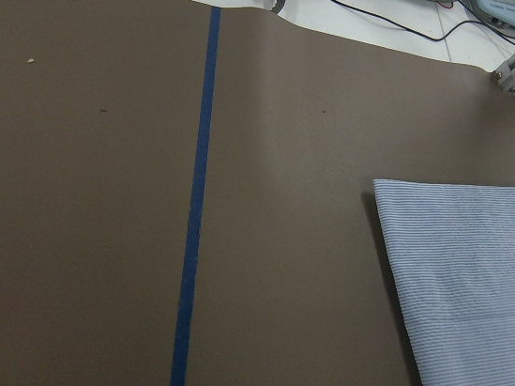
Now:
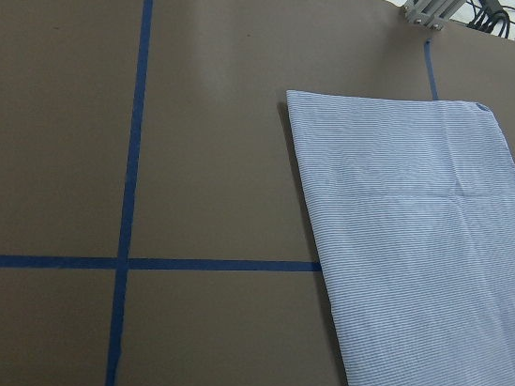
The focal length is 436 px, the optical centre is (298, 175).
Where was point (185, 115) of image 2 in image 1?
[253, 215]
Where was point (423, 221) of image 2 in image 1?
out of view
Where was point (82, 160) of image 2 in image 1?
[124, 283]
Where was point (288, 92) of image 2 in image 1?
[376, 181]
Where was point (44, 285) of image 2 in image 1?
out of view
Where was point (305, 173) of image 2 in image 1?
[404, 289]
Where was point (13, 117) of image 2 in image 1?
[41, 228]
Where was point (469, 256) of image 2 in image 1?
out of view
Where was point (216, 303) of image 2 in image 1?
out of view
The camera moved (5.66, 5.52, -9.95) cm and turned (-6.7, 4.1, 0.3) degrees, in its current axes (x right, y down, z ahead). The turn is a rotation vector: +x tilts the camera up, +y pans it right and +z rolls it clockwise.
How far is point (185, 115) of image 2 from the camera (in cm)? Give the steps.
In image 1: (253, 215)
Lens distortion: small
Corrected for the turn = (253, 215) rotated by (6.7, -4.1, -0.3) degrees = (221, 164)
Parallax in y = 164 − 115 = 49 px
Pixels from centre = 164 − 175 = -11 px
Depth = (focal length × move down − pixels from centre × move ahead) / parallax = (436 × 5.52 − (-11) × (-9.95)) / 49 = (2406.72 − 109.45) / 49 = 2297.27 / 49 = 46.9 cm
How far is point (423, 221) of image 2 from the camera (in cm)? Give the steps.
In image 1: out of view, so can't triangulate
Depth by eye ≈ 52.5 cm
